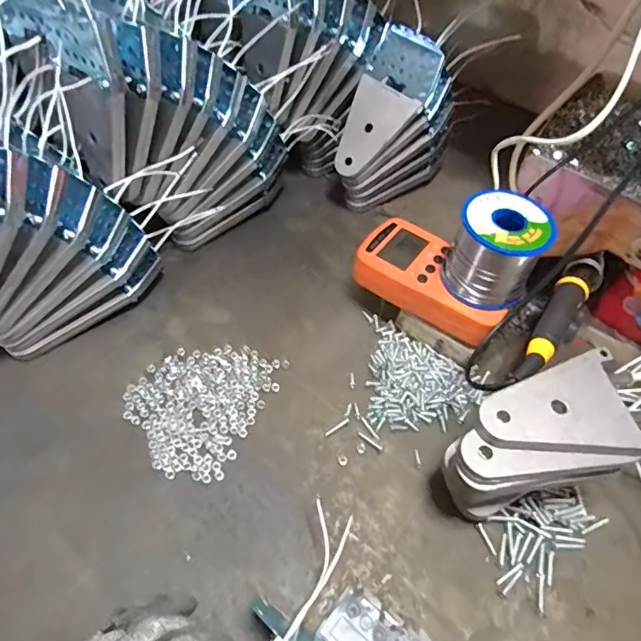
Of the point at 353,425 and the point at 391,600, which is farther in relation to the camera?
the point at 353,425

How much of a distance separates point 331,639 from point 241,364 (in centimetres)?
20.6

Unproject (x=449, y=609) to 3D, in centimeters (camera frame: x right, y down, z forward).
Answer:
(8.3, 18.6, 32.0)

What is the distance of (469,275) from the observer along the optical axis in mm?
385

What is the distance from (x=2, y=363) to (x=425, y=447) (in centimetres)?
34.4

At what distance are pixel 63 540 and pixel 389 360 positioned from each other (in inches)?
10.58

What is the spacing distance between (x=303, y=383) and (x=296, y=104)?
0.275m

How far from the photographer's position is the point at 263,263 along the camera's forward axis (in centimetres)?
48.0

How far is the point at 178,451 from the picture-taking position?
0.365 m

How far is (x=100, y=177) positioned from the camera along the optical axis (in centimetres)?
39.4

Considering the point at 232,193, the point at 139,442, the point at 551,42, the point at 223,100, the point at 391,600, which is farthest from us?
the point at 551,42

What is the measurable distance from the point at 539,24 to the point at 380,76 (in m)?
0.268

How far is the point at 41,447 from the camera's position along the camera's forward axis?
0.355 meters

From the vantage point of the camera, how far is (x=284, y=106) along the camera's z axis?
0.477 meters

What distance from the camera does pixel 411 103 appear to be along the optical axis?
468 mm

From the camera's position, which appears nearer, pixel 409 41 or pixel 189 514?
pixel 189 514

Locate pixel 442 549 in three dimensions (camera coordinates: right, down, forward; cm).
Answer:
(8.4, 15.8, 34.1)

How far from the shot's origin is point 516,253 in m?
0.340

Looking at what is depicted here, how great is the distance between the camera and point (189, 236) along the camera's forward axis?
1.569ft

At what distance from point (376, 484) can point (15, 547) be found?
0.787 ft

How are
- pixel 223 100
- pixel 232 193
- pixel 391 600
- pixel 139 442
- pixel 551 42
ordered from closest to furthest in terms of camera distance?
1. pixel 391 600
2. pixel 139 442
3. pixel 223 100
4. pixel 232 193
5. pixel 551 42

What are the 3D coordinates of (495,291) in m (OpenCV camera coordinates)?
(0.134, -0.022, 0.378)

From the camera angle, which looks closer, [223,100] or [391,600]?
[391,600]
